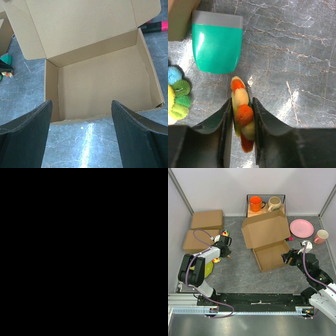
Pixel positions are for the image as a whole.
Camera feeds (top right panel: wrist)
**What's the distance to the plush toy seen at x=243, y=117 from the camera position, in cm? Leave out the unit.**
10.4

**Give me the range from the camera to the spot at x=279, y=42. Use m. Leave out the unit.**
0.151

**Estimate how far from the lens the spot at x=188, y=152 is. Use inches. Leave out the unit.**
1.5

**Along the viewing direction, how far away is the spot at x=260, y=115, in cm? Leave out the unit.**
9.6

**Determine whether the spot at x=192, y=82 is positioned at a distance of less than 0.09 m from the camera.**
Nope

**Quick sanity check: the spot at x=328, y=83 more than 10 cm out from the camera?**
Yep

